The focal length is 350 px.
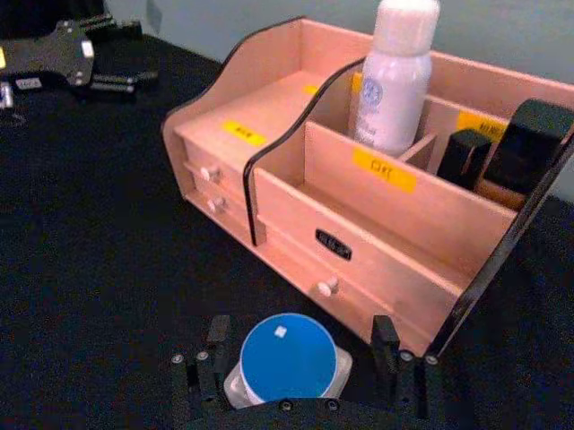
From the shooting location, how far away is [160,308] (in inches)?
11.14

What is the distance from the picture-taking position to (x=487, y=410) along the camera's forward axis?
22.1cm

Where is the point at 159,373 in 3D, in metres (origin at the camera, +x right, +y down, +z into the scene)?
(-0.088, 0.111, 0.246)

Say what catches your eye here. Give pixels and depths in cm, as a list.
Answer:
- white bottle (395, 81): 22.1 cm
- blue lid (287, 359): 19.3 cm
- tiered storage box (296, 225): 25.6 cm

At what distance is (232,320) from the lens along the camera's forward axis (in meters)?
0.274

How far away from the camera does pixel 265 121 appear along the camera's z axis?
0.325m

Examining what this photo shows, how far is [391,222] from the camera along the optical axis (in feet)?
0.869

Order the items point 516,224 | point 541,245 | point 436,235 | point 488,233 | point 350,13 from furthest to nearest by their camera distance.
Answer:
1. point 350,13
2. point 541,245
3. point 436,235
4. point 488,233
5. point 516,224

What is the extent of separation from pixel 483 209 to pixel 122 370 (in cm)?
26.2

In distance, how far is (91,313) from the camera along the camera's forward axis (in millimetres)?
282

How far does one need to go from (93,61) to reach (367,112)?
256 millimetres

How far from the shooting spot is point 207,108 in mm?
338

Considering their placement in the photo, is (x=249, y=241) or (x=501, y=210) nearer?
(x=501, y=210)

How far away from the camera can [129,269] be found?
0.312 meters

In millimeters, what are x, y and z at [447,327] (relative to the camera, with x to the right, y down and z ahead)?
(84, 58, 181)

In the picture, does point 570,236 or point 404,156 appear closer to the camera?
point 404,156

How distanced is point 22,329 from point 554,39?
0.506 meters

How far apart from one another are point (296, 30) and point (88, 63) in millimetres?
206
